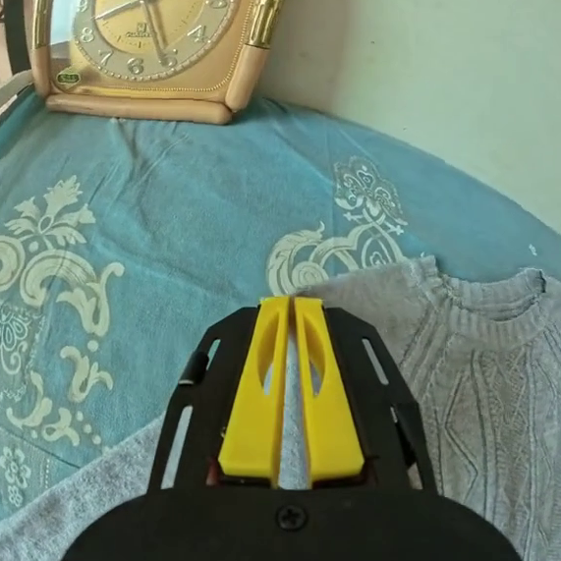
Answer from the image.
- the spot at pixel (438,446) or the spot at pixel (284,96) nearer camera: the spot at pixel (438,446)
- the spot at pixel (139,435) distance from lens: 25.4 centimeters
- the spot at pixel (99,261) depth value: 35.4 centimeters
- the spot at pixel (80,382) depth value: 27.5 centimeters
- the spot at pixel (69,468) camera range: 22.0 centimeters
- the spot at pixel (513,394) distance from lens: 35.8 centimeters
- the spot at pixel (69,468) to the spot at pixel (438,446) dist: 48.6 centimeters
